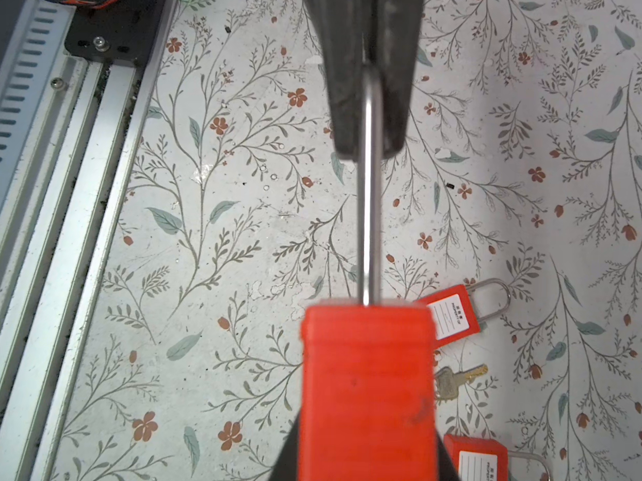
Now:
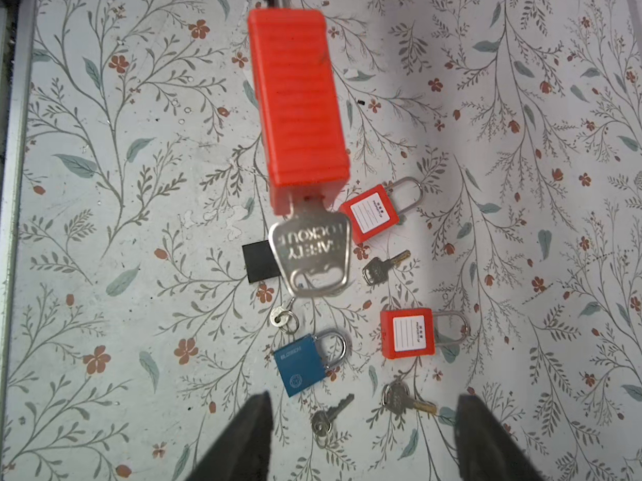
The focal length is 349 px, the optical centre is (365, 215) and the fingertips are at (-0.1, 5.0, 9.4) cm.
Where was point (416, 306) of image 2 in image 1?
[488, 437]
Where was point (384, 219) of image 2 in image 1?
[463, 326]
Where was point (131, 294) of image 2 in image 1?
[189, 361]
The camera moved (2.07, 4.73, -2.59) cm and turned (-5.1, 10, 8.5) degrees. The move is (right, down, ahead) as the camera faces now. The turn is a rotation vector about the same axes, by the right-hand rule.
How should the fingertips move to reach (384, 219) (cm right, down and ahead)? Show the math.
Same point in image 1: (463, 326)
Lens distortion: small, but non-square pixels can throw off triangulation
Depth ≈ 32.8 cm
Right of the camera = (x - centre x) * depth / focal length = (384 - 365) * 32.8 / 349 = 1.8 cm
Down from the camera = (y - centre y) * depth / focal length = (219 - 215) * 32.8 / 349 = 0.4 cm
From the fingertips = (right, down, depth) - fingertips = (1.8, 0.4, 32.8) - (-0.1, 5.0, 9.4) = (1.9, -4.6, 23.4) cm
Between the fingers? no
